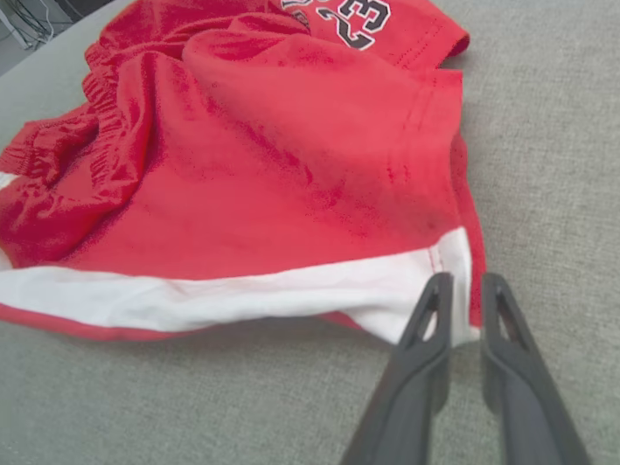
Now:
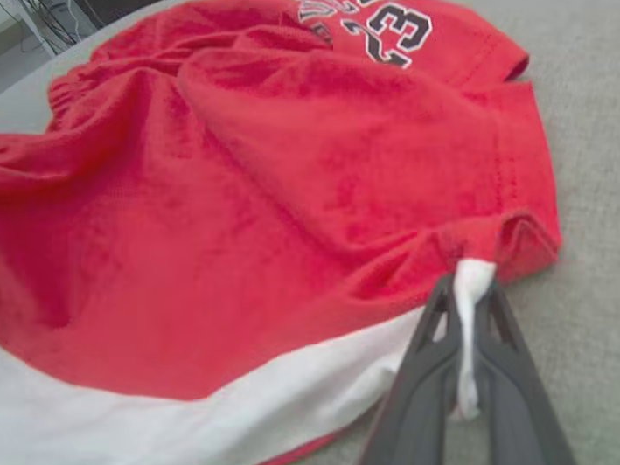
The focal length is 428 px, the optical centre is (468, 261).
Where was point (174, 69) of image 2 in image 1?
[178, 51]
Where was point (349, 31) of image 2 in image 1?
[323, 16]
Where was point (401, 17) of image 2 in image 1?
[366, 4]
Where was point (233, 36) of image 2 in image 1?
[228, 20]
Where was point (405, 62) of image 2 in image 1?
[369, 41]
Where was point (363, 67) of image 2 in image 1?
[334, 50]
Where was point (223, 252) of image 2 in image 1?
[230, 194]
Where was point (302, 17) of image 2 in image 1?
[284, 5]
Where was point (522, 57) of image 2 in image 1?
[463, 36]
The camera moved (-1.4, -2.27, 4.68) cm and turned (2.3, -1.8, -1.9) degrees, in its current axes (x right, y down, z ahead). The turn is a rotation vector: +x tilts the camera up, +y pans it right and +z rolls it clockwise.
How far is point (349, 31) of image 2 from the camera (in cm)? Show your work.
Match in image 1: (323, 16)
Lens distortion: small
Without the rotation = (323, 16) rotated by (-2.3, 1.8, 1.9) degrees = (348, 36)
Shift in y = 36 − 31 = 5 px, too small to triangulate
Depth by eye ≈ 17.5 cm
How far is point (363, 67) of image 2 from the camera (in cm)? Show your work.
Match in image 1: (334, 50)
Lens distortion: small
Without the rotation = (334, 50) rotated by (-2.3, 1.8, 1.9) degrees = (358, 69)
Shift in x = 358 − 363 = -5 px, too small to triangulate
Depth by eye ≈ 15.1 cm
